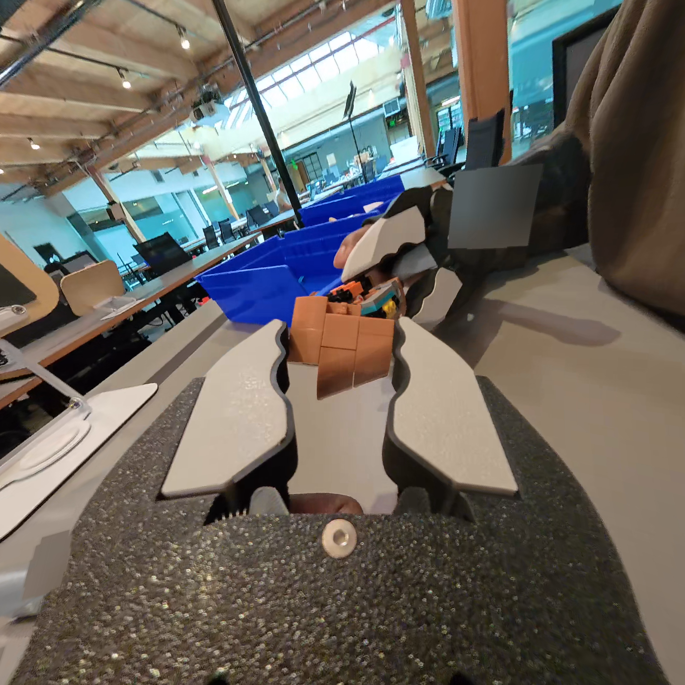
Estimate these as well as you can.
The distance from the camera to the spot at (221, 253) is 2522 mm.
From where the picture was taken, the spot at (615, 90) is about 218 mm away.
In this image, the depth of the spot at (81, 478) is roughly 299 mm.
The segment joining the spot at (221, 253) and the spot at (207, 404) has a length of 2763 mm.
The range from the camera to the spot at (474, 136) is 1026 mm.
The camera is separated from the spot at (179, 356) by 506 mm.
The z-distance from the camera to the spot at (369, 269) is 188 mm.
